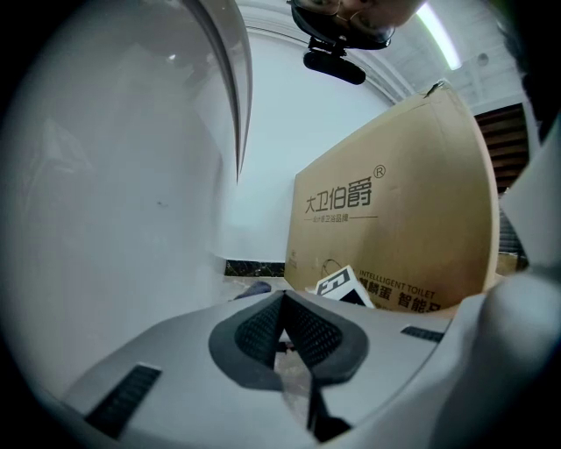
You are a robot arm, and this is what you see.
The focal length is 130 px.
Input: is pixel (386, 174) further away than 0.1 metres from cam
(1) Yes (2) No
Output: (1)
